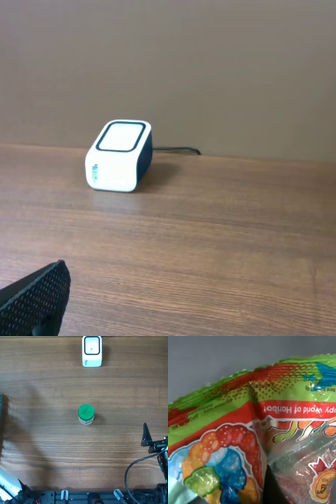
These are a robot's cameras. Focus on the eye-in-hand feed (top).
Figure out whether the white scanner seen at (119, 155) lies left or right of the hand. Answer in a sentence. In the photo, the white scanner seen at (119, 155) is found to the left of the gripper.
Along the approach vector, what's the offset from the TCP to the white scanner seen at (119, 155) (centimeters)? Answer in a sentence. Depth-wise, along the approach, the white scanner seen at (119, 155) lies in front of the fingers by 37.6 centimeters.
